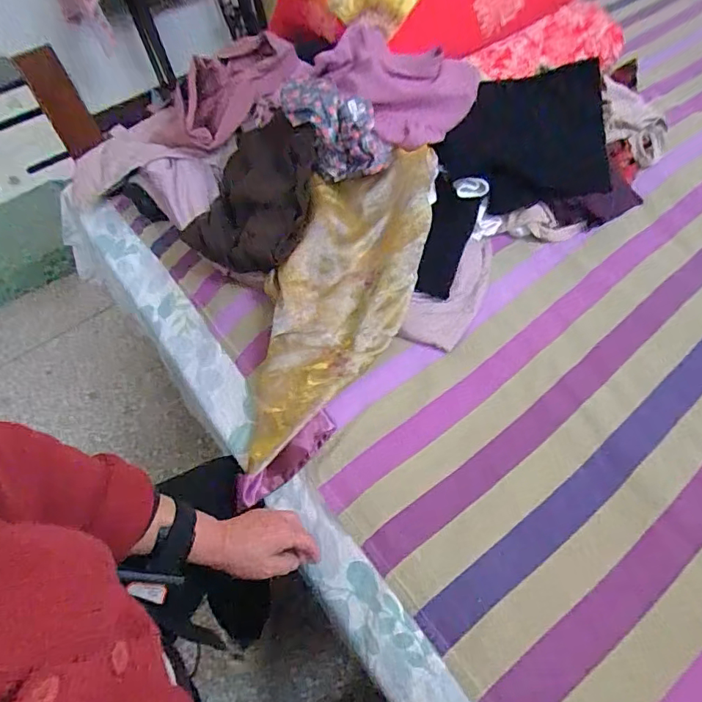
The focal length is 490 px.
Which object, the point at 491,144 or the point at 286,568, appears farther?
the point at 491,144

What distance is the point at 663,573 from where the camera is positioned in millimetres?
483

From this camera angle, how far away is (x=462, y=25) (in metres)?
0.934

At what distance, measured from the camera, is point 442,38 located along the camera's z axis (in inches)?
37.13

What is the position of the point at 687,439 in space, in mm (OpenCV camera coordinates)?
(393, 104, 571)

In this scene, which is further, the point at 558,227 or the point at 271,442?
the point at 558,227

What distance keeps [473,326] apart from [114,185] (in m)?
0.819

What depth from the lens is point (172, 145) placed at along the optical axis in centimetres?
102.1

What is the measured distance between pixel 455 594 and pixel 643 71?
3.892ft

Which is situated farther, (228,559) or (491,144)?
(491,144)

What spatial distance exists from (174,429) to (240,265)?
0.733m

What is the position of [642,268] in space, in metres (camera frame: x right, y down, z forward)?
(0.459, -0.131, 0.771)

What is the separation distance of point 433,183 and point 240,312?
1.271 ft

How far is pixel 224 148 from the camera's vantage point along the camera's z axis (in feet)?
3.218

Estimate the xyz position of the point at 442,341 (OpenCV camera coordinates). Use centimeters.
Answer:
(13.2, -1.4, 70.4)

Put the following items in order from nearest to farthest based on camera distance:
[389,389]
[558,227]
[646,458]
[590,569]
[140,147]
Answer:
[590,569], [646,458], [389,389], [558,227], [140,147]

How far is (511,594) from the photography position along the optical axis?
1.604ft

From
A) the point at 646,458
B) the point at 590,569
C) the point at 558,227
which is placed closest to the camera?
the point at 590,569

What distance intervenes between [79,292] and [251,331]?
1.414 meters

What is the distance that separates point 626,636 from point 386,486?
269mm

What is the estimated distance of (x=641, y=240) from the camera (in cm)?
81.0

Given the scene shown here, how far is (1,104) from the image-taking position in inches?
85.49

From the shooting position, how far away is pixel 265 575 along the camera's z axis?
20.25 inches
